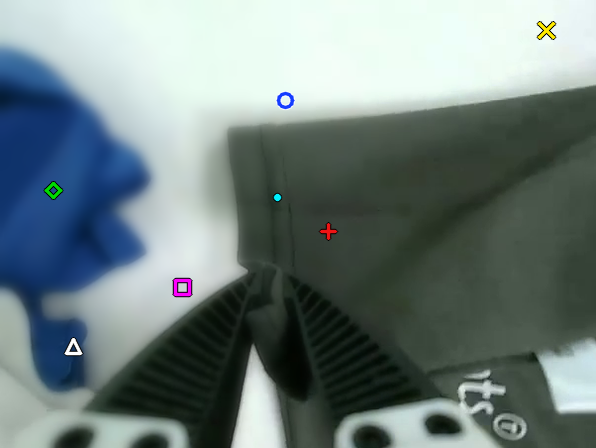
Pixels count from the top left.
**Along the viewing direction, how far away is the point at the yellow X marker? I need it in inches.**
Approx. 6.3 inches.

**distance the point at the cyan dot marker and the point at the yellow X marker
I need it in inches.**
Approx. 4.5 inches.

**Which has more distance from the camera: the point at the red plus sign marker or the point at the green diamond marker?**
The point at the red plus sign marker.

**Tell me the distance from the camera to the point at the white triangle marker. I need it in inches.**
Approx. 6.7 inches.

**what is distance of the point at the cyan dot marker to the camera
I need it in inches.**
Approx. 6.7 inches.

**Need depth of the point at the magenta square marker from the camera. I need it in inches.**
Approx. 7.4 inches.

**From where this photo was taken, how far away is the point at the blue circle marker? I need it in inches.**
Approx. 6.7 inches.

